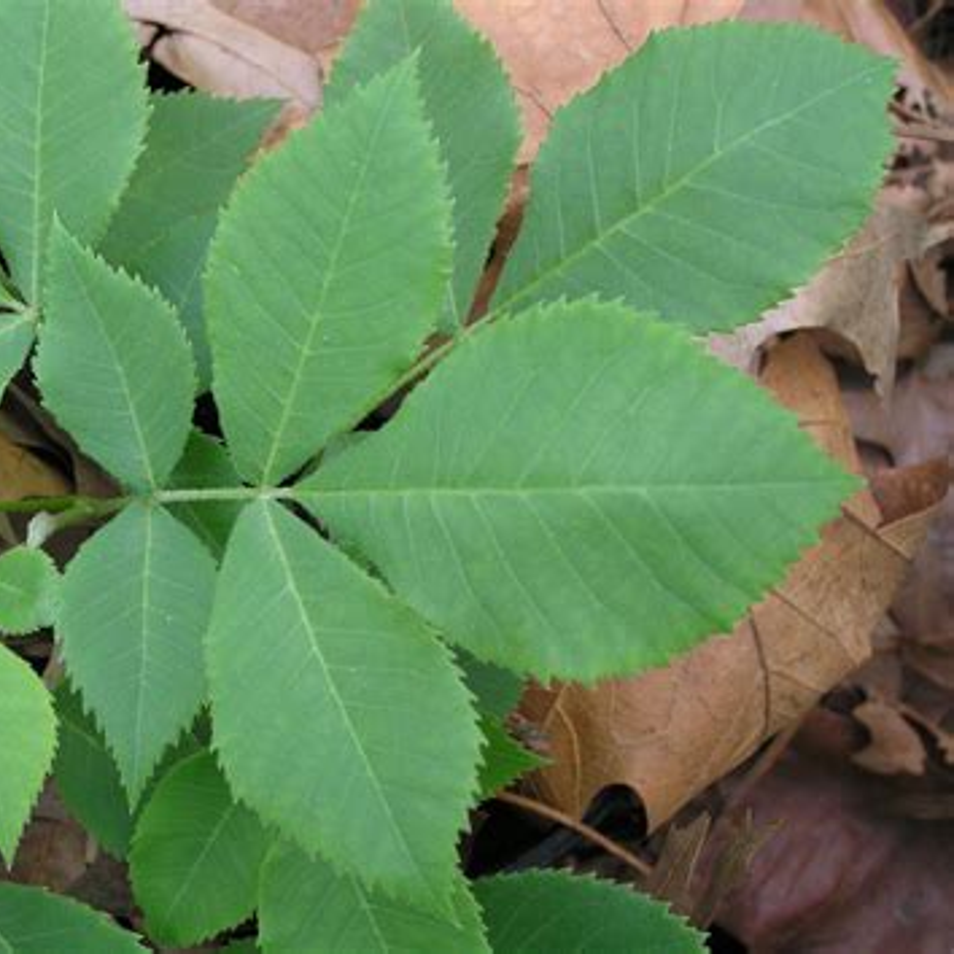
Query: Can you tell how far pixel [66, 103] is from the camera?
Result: 437 mm.
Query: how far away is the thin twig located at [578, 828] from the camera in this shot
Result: 555 mm.
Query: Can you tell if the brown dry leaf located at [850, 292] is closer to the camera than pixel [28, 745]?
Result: No.
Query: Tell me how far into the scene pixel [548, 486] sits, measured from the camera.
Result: 387 mm.
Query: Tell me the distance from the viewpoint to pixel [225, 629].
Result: 402 mm.
